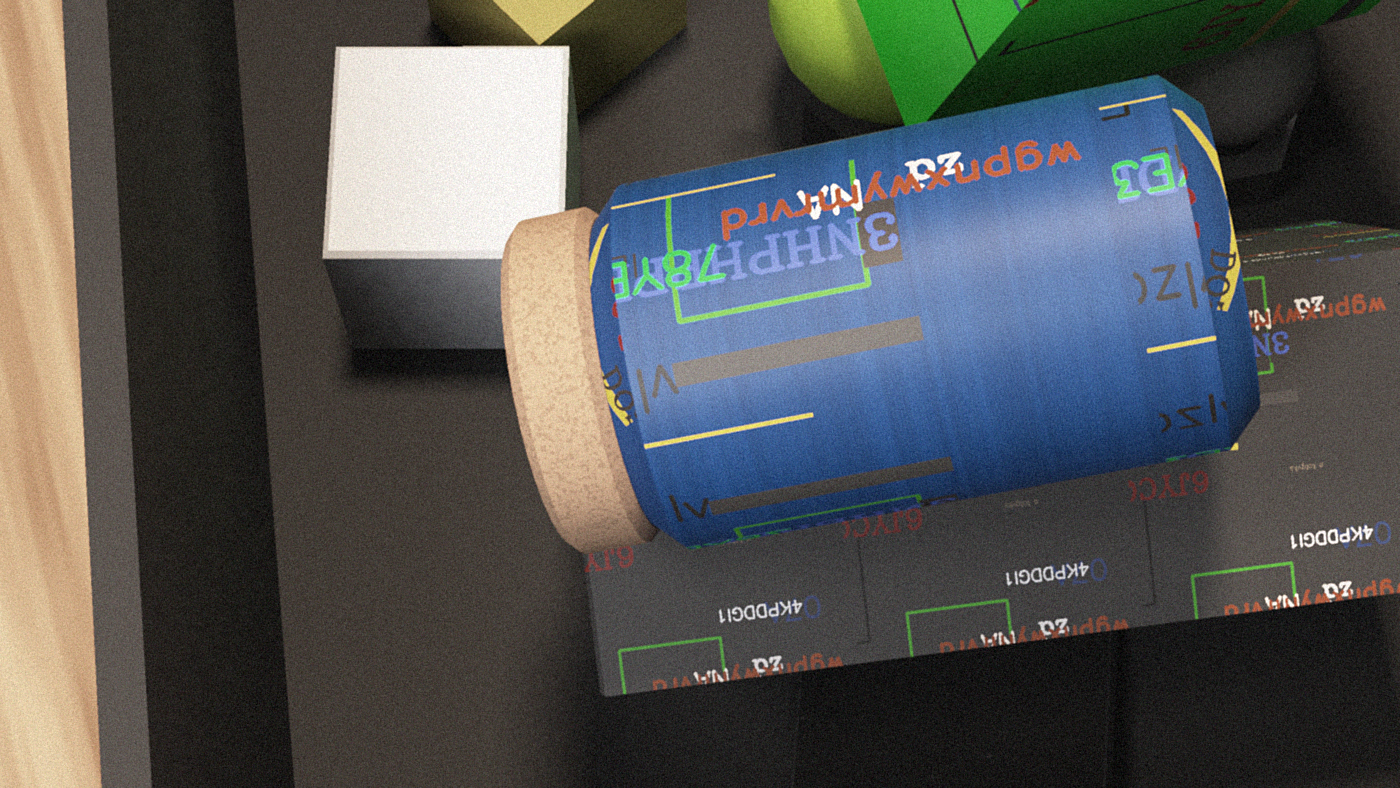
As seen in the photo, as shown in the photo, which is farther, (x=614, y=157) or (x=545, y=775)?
(x=614, y=157)

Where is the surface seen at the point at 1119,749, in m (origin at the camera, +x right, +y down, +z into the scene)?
(0.090, 0.077, 0.590)

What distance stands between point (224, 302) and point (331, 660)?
8.4 cm

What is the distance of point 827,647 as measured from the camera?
508 millimetres

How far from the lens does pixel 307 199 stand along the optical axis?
642 mm

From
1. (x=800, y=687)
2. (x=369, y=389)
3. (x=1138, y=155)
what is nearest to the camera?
(x=1138, y=155)

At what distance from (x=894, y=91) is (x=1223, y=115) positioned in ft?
0.279

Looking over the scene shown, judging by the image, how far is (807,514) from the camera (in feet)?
1.485

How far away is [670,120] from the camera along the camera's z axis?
64.8cm

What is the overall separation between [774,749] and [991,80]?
0.506 feet

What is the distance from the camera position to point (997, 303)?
42.9 cm

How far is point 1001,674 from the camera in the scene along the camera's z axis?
0.584 meters

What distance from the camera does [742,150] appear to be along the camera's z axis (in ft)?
2.117

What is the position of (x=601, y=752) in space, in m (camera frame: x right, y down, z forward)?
(-0.021, 0.077, 0.591)

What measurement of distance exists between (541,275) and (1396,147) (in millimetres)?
275

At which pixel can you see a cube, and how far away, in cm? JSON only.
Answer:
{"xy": [441, 184], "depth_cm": 58.6}

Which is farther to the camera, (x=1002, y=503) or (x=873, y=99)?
(x=873, y=99)

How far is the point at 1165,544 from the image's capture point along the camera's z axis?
1.670 ft
